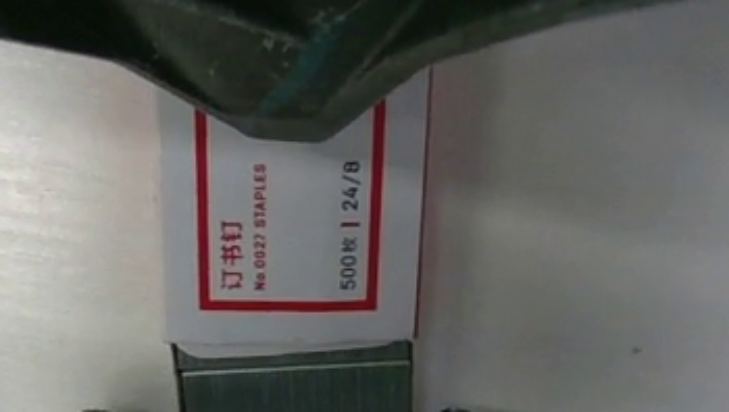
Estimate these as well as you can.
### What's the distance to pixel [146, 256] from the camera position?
14.2 cm

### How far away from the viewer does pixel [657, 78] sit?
14.3 cm

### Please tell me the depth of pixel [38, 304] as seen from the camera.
14.2 cm

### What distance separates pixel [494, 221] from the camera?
14.6 cm

